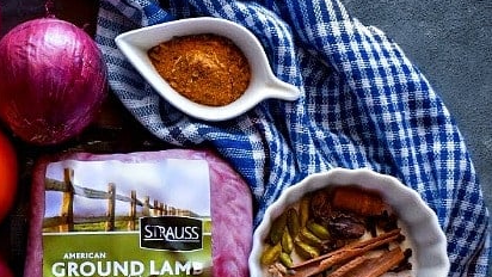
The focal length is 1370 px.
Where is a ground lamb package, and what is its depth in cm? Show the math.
Location: (140, 245)
Edge pixels: (30, 238), (247, 254)
Apparent span = sqrt((247 - 30)^2 + (254 - 238)^2) = 218 px
True span: about 13.0 cm
Distance = focal length * true span / apparent span = 1370 * 13.0 / 218 = 81.7 cm
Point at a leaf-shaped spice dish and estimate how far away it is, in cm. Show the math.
Location: (204, 68)
Edge pixels: (116, 39), (297, 97)
Apparent span = sqrt((297 - 116)^2 + (97 - 39)^2) = 190 px
True span: about 11.6 cm
Distance = focal length * true span / apparent span = 1370 * 11.6 / 190 = 83.6 cm
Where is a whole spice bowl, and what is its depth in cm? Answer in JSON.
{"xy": [348, 264], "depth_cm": 81.2}
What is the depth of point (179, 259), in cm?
81.6
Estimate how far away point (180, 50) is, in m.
0.839
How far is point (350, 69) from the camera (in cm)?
84.2
